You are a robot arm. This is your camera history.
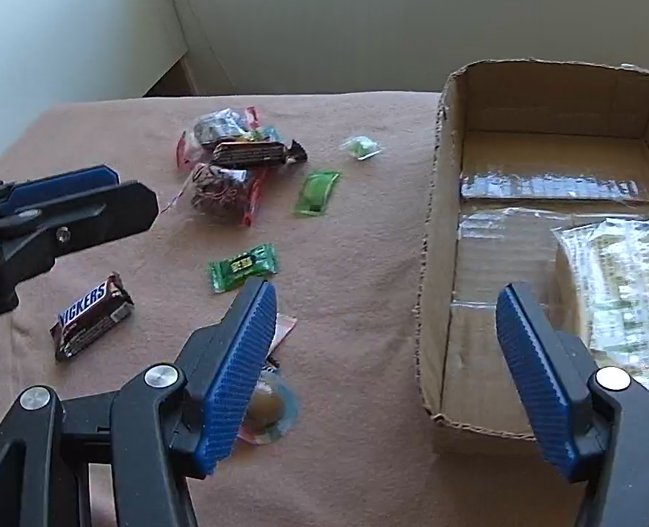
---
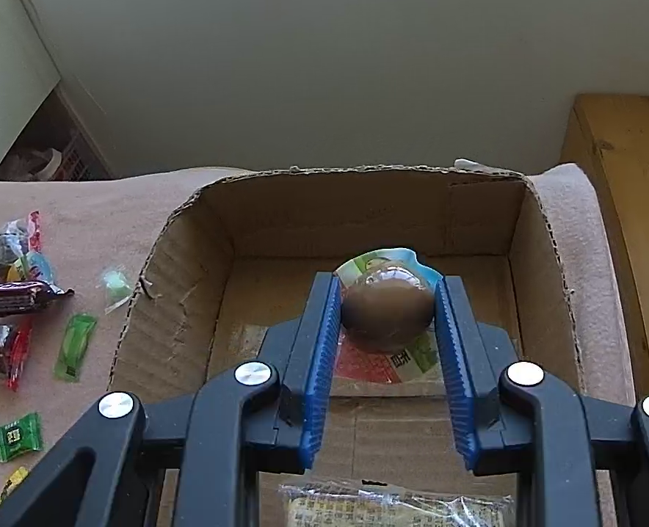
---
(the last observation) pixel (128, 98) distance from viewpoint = 0.767 m
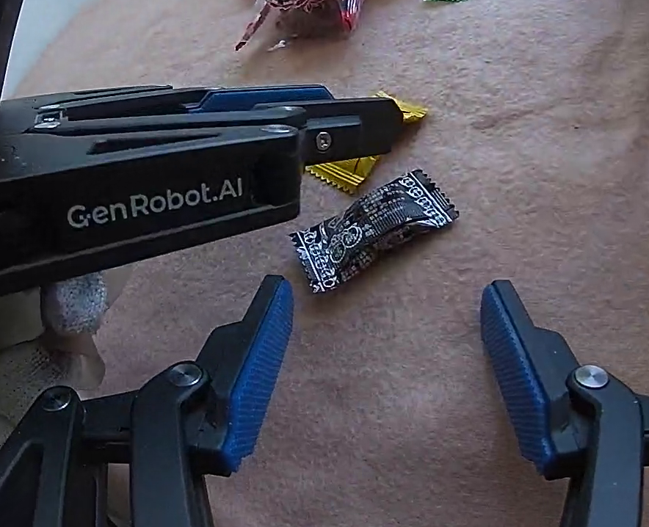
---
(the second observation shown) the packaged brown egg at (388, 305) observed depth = 0.114 m
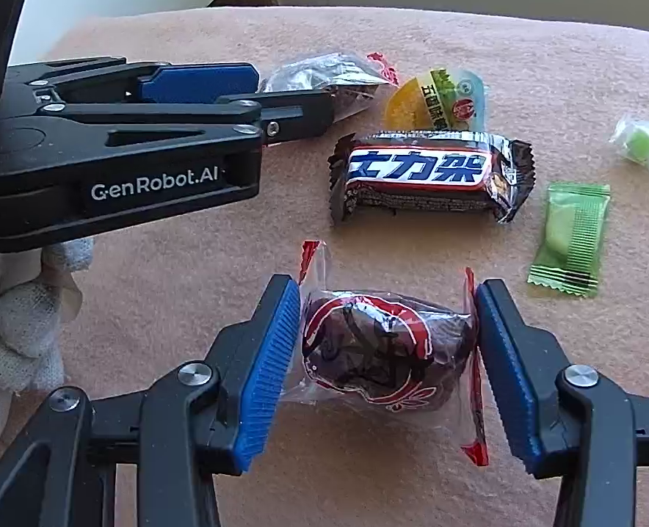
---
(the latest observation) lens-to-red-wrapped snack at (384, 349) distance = 0.107 m
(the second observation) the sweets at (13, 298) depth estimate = 0.251 m
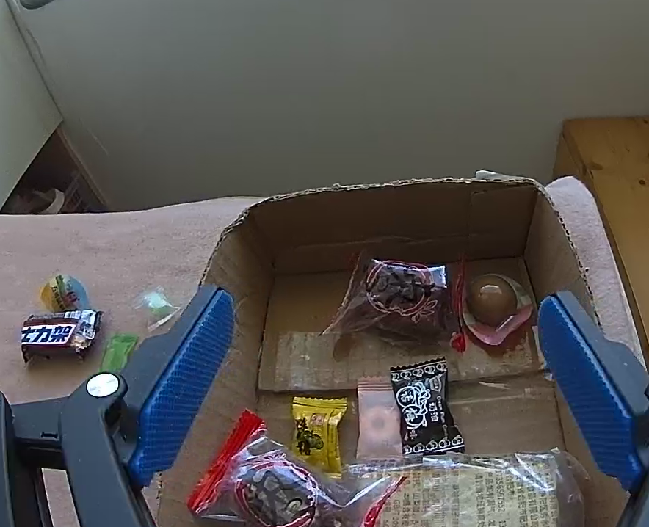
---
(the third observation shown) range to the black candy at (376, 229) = 0.141 m
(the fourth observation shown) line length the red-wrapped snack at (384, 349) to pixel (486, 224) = 0.078 m
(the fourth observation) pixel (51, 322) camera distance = 0.141 m
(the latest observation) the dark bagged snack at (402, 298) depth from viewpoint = 0.216 m
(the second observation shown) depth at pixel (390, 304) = 0.114 m
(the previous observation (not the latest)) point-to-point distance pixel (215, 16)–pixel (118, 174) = 0.256 m
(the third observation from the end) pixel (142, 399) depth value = 0.080 m
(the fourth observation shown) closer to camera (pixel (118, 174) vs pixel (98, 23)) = pixel (118, 174)
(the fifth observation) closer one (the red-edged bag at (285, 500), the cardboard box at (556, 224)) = the red-edged bag
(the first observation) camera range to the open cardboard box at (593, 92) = 0.278 m
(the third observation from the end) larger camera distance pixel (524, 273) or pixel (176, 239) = pixel (524, 273)
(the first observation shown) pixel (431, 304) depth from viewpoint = 0.201 m
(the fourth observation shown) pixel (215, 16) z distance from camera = 0.292 m
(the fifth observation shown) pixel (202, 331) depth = 0.100 m
